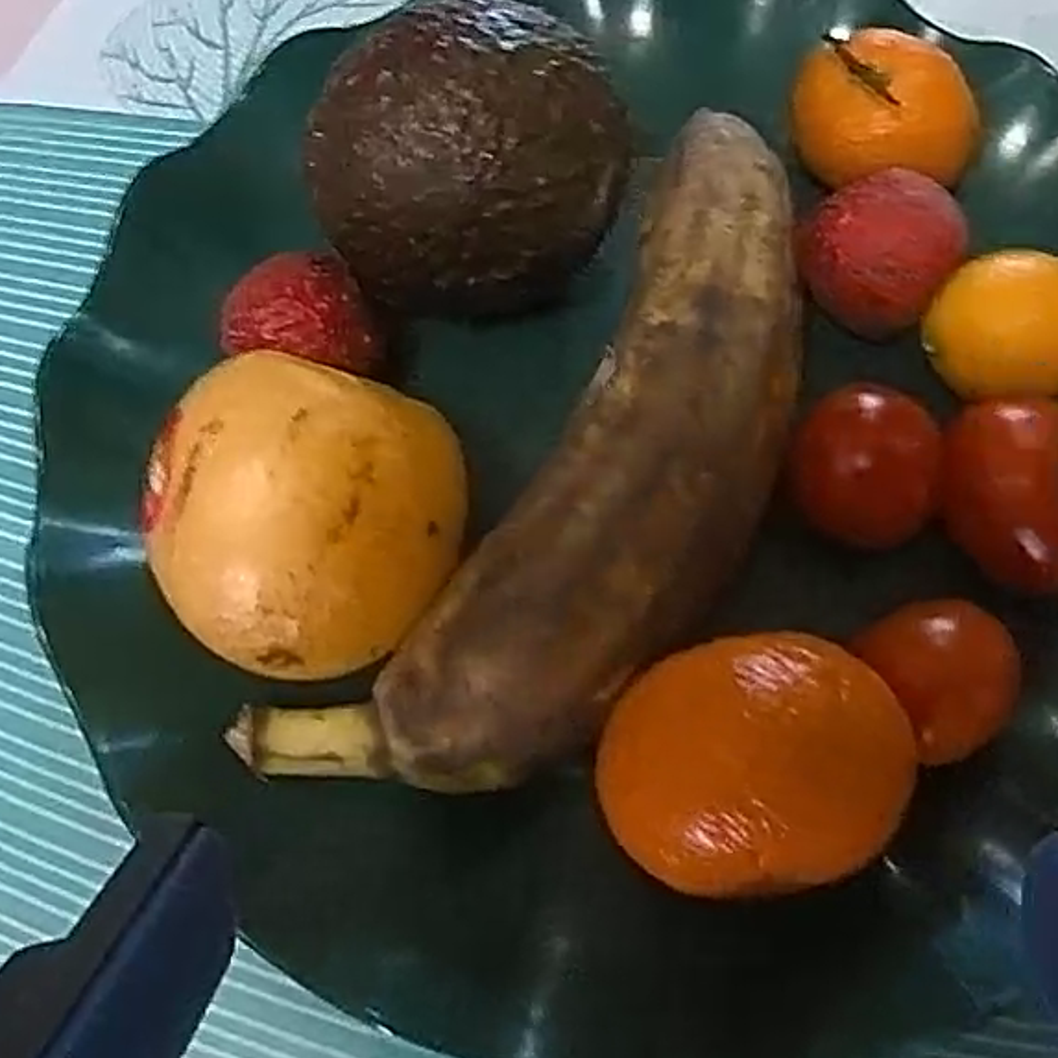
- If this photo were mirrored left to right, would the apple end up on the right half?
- Yes
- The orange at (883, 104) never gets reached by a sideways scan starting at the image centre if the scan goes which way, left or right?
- Left
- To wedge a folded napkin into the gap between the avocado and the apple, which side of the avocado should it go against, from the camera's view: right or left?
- Left
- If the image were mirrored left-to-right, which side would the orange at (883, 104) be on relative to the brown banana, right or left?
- Left
